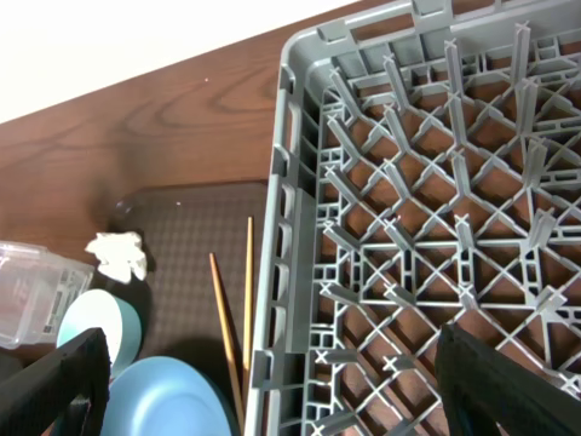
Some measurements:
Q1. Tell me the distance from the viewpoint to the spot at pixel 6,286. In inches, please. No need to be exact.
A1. 27

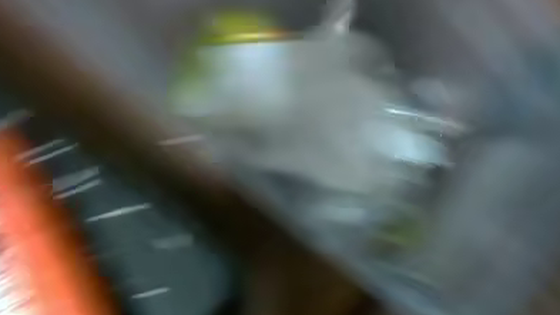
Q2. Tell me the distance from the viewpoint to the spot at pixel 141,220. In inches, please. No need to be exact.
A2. 9

